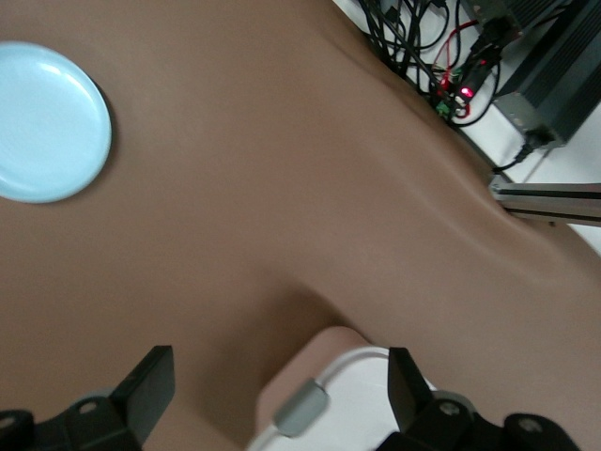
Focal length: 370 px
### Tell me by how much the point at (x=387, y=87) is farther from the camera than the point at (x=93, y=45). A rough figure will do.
77 millimetres

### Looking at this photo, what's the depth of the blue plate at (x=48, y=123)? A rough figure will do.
451 millimetres

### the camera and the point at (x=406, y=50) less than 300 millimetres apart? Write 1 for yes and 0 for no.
0

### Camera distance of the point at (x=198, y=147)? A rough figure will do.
495 millimetres

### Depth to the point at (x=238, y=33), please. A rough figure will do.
487 millimetres

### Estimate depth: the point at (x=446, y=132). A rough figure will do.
559 millimetres

